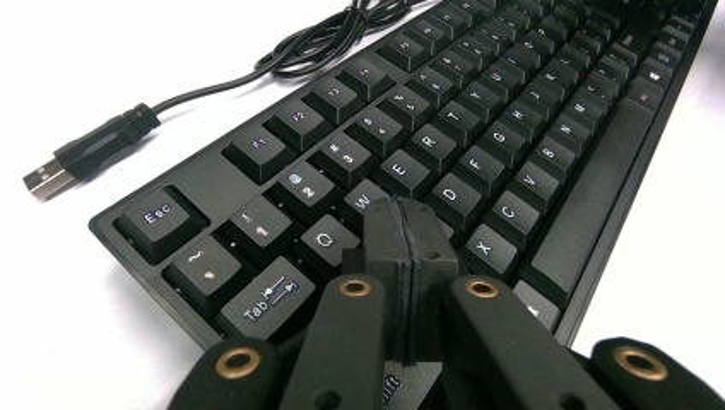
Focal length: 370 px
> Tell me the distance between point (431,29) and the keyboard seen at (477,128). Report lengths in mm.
The keyboard seen at (477,128) lies at a distance from point (431,29) of about 62 mm.
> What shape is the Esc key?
It is roughly square, with a slightly narrower top.
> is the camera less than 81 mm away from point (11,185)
nope
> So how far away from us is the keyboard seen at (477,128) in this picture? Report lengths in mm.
The z-distance from the camera to the keyboard seen at (477,128) is 149 mm.
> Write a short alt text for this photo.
Black gripper over a wired computer keyboard
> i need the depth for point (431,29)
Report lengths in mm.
Point (431,29) sits 177 mm from the camera.
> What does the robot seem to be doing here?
The gripper seems to be reaching over the keyboard, perhaps to press a key.
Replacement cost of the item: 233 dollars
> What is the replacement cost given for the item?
233 dollars
